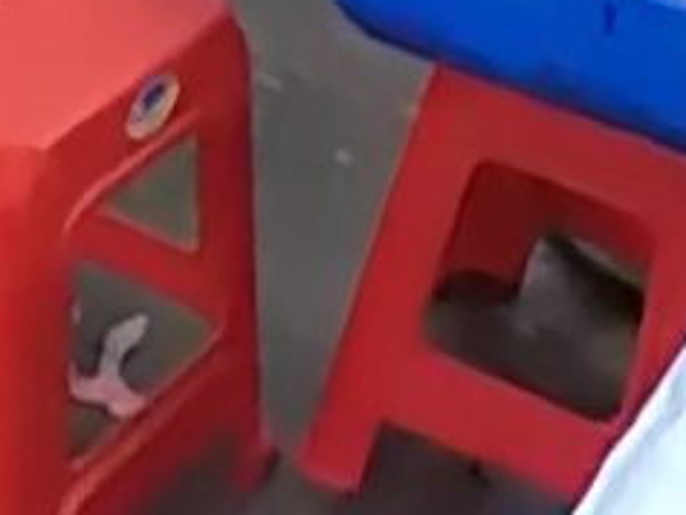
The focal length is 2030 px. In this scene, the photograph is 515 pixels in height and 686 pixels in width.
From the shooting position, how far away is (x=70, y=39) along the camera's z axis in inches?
54.33

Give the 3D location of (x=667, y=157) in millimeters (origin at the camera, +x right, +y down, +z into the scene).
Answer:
(235, -72, 1468)

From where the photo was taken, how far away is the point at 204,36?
138.9 centimetres

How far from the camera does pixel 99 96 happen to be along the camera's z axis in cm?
135.0

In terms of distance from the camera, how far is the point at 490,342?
7.444 ft

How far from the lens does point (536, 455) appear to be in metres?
1.654

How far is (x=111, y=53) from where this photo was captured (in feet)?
4.523

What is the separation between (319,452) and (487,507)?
0.500 feet

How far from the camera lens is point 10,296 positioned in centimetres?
140.0

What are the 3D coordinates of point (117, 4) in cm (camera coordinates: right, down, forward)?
(-15.2, -17.1, 136.9)

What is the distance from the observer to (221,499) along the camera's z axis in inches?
70.58

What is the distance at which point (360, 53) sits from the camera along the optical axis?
2.158 m

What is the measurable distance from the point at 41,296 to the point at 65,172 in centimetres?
8.9

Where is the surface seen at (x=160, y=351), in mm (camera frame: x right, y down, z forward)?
(-161, 83, 1796)
